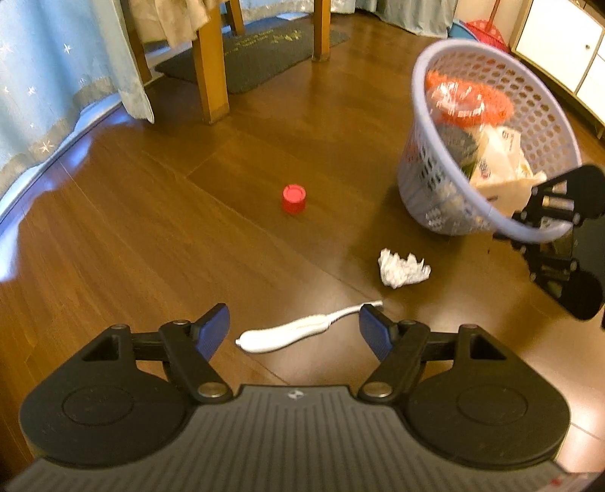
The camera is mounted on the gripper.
Distance of the glossy brown wood floor at (159, 212) relative to the spot at pixel (200, 162)? Use centimeters. Digits only.
11.6
Locate a dark mat with one point.
(261, 57)
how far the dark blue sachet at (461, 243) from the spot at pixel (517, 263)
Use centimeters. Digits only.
can't see any dark blue sachet
Let me know the depth of the red cap. Use centimeters. Digits only.
38.6
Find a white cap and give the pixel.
not found
Camera-to-toothbrush range? Use centimeters. Digits only.
30.8
